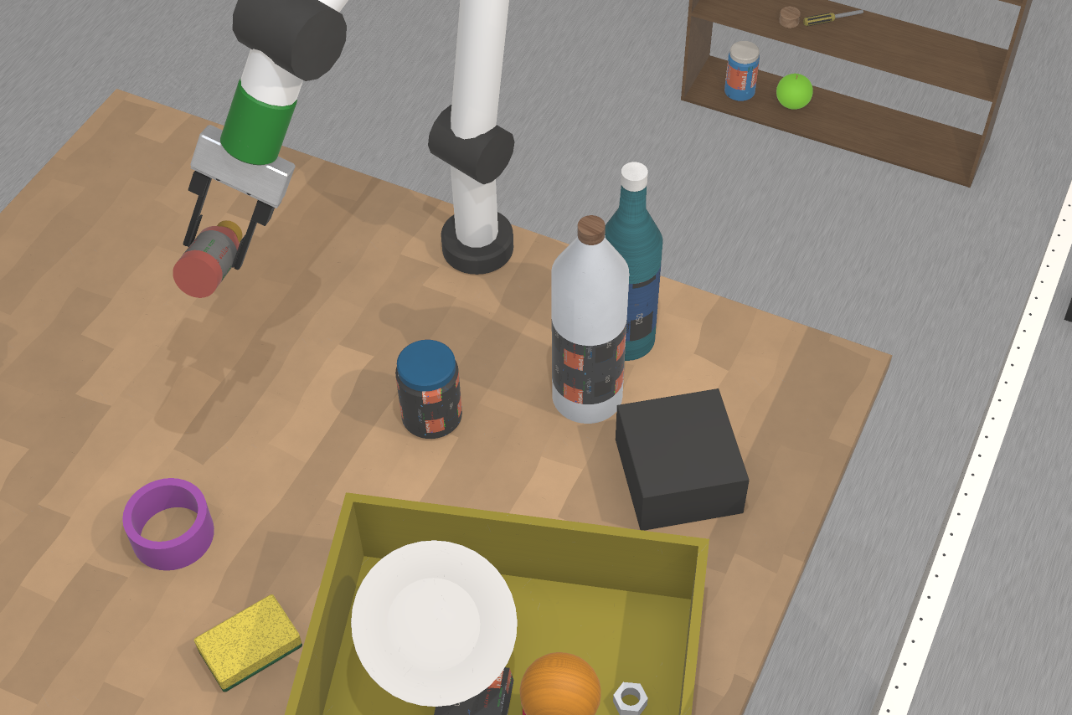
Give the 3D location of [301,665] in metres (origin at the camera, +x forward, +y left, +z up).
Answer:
(1.552, 0.239, -0.313)

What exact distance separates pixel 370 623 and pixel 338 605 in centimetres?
8.6

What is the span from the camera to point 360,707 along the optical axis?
1648 mm

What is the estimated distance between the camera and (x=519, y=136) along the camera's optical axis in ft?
11.30

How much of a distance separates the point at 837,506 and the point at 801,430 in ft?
3.32

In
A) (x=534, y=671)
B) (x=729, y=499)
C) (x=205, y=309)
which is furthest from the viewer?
(x=205, y=309)

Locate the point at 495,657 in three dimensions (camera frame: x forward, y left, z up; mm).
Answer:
(1592, 42, -313)

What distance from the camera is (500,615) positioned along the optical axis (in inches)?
63.35

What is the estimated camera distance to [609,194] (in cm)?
332.9

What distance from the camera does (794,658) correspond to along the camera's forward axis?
2645 millimetres

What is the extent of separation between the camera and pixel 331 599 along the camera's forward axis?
1620 millimetres

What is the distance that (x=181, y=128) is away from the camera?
220.7 centimetres

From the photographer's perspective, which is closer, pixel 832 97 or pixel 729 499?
pixel 729 499

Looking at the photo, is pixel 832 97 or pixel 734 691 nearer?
pixel 734 691

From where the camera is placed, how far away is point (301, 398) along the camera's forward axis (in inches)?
75.07

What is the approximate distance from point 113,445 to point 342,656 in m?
0.42

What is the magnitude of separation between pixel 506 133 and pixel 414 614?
61.7cm
